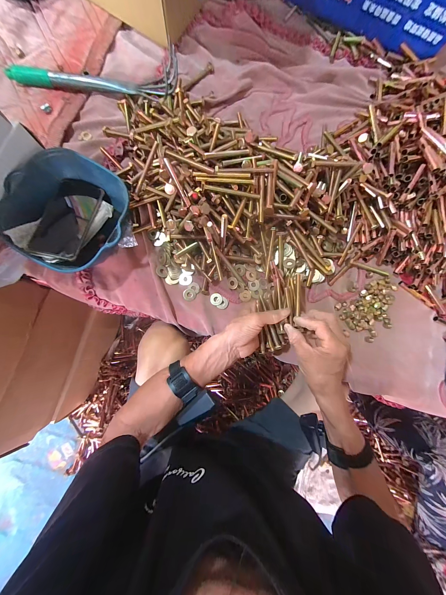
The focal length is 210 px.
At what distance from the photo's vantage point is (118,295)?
40.5 cm

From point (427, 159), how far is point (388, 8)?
1.229ft

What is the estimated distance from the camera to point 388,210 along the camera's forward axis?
1.426ft

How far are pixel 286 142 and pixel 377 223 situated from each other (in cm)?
27.6

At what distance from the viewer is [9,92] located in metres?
0.425

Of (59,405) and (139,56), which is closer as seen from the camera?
(139,56)

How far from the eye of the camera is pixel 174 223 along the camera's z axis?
0.343 meters

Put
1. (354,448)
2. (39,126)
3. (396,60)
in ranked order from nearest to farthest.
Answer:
1. (354,448)
2. (39,126)
3. (396,60)

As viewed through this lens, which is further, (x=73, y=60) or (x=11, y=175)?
(x=73, y=60)

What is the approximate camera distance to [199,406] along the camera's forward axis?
0.325 metres

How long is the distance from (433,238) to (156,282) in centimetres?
54.4

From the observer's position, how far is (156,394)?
335 mm

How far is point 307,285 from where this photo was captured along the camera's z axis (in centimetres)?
43.4

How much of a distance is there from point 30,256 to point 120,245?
136 mm

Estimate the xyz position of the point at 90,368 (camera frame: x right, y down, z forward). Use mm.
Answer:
(-445, 238, 695)

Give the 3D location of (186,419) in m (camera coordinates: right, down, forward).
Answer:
(-0.058, 0.191, 0.324)

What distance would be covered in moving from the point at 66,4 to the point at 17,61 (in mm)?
168

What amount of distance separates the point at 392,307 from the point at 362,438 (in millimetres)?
271

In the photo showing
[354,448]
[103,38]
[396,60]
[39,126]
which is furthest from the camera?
[396,60]

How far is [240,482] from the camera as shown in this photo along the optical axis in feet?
1.419

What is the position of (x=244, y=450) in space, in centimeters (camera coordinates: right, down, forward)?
(4.9, 35.5, 48.3)

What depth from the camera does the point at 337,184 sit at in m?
0.392
